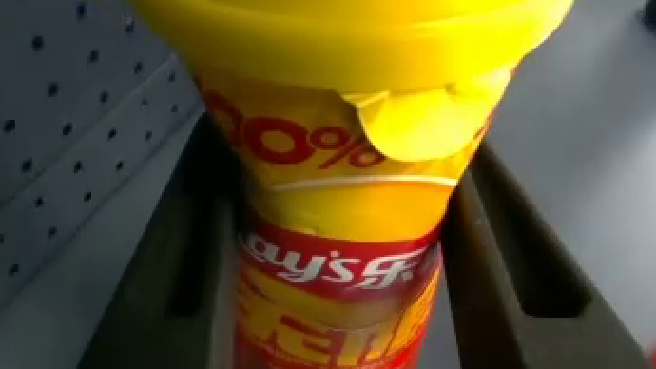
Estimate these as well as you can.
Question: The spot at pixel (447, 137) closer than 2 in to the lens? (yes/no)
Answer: No.

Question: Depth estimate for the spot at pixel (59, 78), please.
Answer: Roughly 10.4 in.

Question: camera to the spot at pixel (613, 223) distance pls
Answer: About 13.3 in from the camera.

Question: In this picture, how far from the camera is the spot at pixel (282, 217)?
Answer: The spot at pixel (282, 217) sits about 3.7 in away.

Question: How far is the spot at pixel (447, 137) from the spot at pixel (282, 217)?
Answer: About 1.1 in.

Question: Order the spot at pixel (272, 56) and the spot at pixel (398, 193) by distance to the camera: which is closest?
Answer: The spot at pixel (272, 56) is in front.

